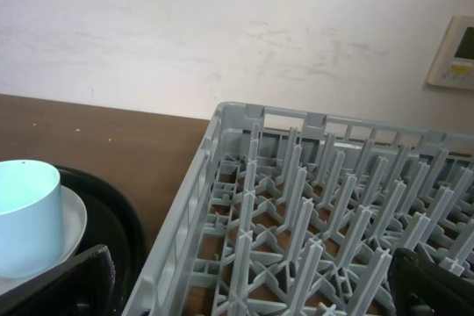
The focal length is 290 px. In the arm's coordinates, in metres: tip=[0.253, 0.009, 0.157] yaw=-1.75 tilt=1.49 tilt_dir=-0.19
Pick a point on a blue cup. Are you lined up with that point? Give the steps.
Blue cup: at (16, 229)
Where the gripper would land if lowered straight down: below the image
Offset right in the image ≈ -0.162 m
Offset up in the image ≈ 0.090 m
Image right, in the arm's axes = (cos(yaw), sin(yaw)) = (cos(-1.75), sin(-1.75)) = (-0.178, -0.984)
Image up, in the arm's axes = (-sin(yaw), cos(yaw)) = (0.984, -0.178)
Move = offset right * image right + offset up * image up = -0.162 * (-0.178, -0.984) + 0.090 * (0.984, -0.178) = (0.117, 0.143) m
Goal = tip + move = (0.253, 0.009) + (0.117, 0.143) = (0.370, 0.152) m
Distance to move = sqrt(0.117^2 + 0.143^2) = 0.185 m
Lined up (within 0.02 m)? 0.185 >= 0.02, so no
